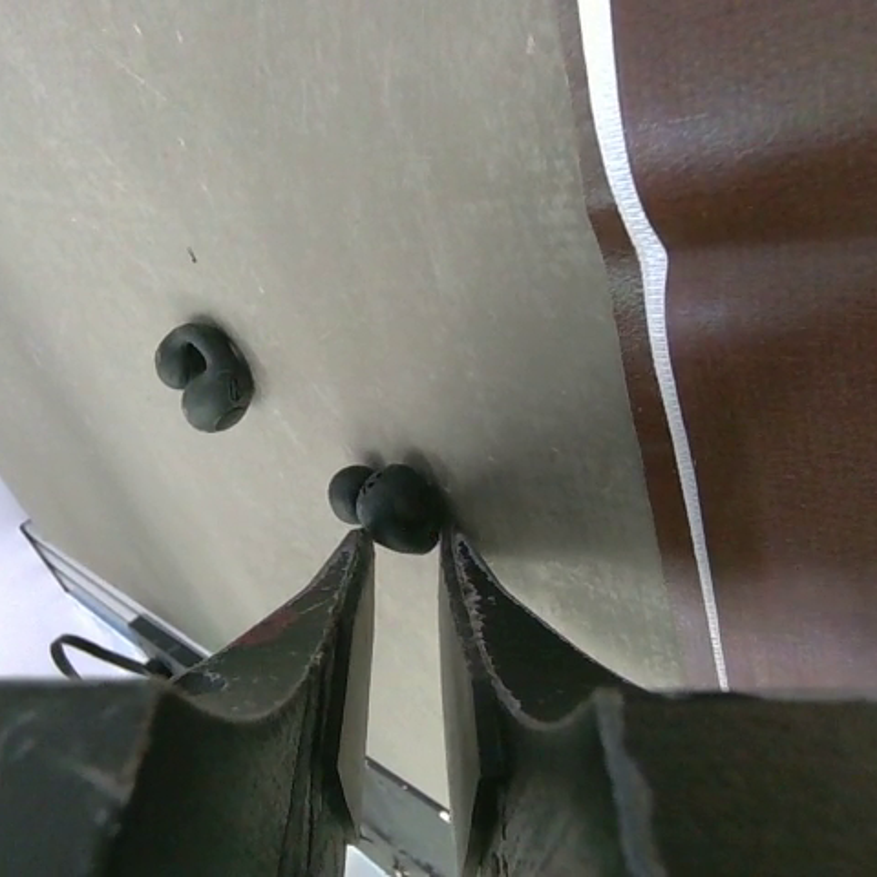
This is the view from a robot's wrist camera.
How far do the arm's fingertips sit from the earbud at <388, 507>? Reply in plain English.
Measured at the fingertips, my distance to the earbud at <388, 507> is 0.5 inches.
